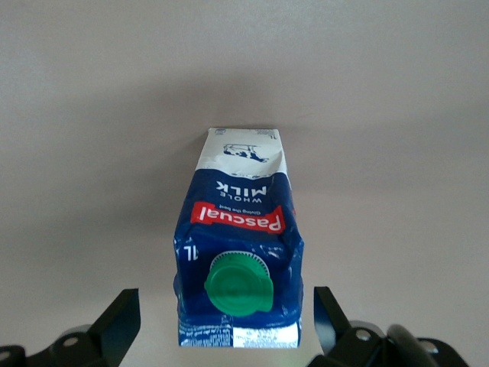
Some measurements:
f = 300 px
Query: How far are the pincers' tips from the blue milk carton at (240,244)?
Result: Around 1.2 inches
